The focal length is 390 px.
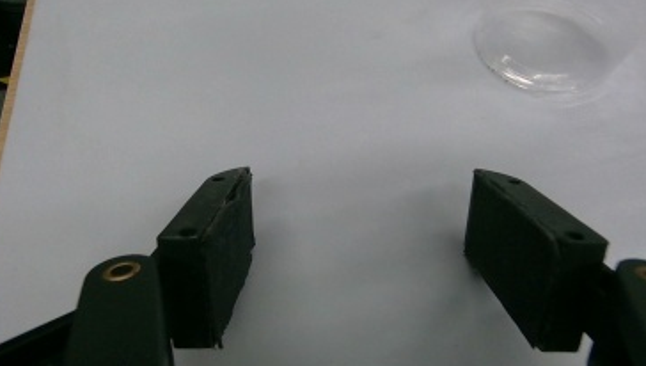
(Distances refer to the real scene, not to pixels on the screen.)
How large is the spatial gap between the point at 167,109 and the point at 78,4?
9.8cm

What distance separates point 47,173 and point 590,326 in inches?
7.83

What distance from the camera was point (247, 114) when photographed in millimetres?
189

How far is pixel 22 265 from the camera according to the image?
0.148m

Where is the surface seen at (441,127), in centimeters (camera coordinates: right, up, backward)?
(5.9, 2.8, -19.2)

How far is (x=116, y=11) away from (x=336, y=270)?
0.193 metres

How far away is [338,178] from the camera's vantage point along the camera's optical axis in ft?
0.569

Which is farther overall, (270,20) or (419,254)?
(270,20)

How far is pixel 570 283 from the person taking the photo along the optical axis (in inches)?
3.04

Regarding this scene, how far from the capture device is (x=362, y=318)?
14.4 centimetres

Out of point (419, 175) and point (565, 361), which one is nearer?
point (565, 361)

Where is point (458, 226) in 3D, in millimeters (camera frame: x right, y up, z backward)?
(58, -18, -164)

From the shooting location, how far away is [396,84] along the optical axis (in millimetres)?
206

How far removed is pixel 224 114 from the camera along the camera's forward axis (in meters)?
0.189

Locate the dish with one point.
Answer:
(540, 45)

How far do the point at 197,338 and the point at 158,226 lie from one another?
0.090 m

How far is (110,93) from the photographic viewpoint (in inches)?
7.49

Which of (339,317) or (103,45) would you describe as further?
(103,45)
